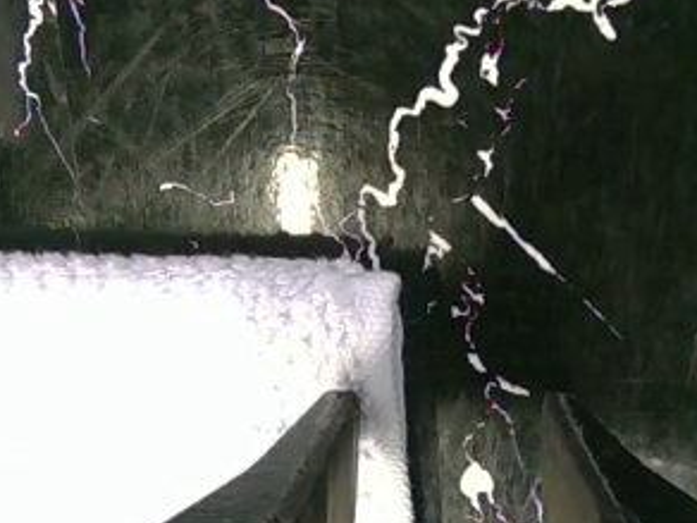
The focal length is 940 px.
From this vantage point, how far off is the spot at pixel (x=118, y=103)?
(A) 15.8 cm
(B) 9.2 cm
(C) 27.0 cm
(D) 5.4 cm

(A) 15.8 cm

Let me know the depth of the spot at pixel (x=41, y=80).
(A) 10.3 cm
(B) 6.6 cm
(C) 16.0 cm
(D) 4.3 cm

(C) 16.0 cm

depth of the spot at pixel (x=187, y=373)
(A) 59.6 cm
(B) 8.6 cm
(C) 31.3 cm
(D) 16.4 cm

(D) 16.4 cm

Checking: how far is the spot at pixel (x=588, y=282) from my camera right now?
(A) 5.4 cm
(B) 8.8 cm
(C) 14.3 cm

(C) 14.3 cm

camera to the spot at pixel (x=640, y=364) distance pls
(A) 10.0 cm
(B) 14.4 cm

(B) 14.4 cm

The spot at pixel (x=409, y=151): more than 8 cm from the lens or not?
(A) Yes
(B) No

(A) Yes

Say whether the spot at pixel (x=266, y=302) is located less than 7 cm from the camera that shot this.
(A) No
(B) Yes

(A) No

